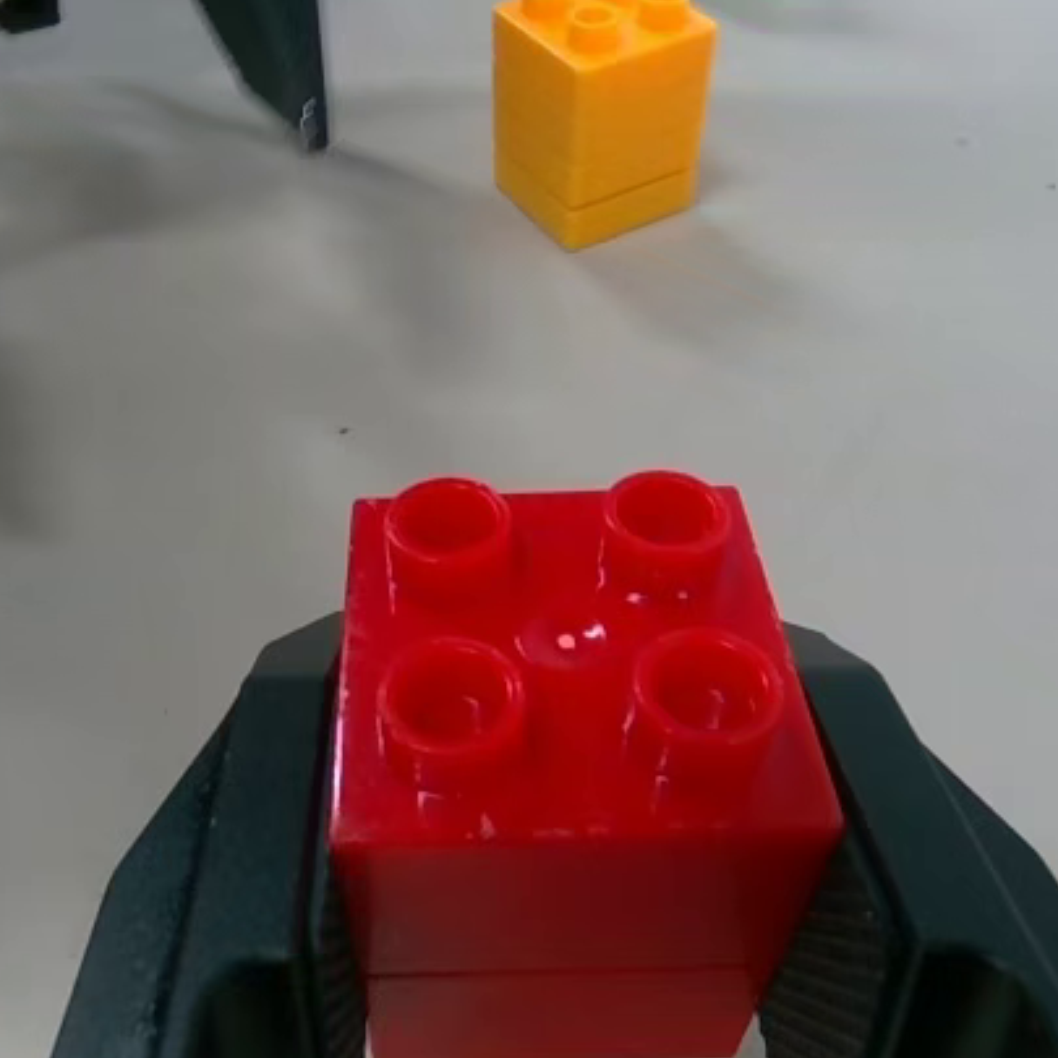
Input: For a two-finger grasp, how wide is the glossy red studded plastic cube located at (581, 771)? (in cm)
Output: 3.1 cm
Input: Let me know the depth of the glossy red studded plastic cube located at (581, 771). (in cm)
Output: 6.4 cm
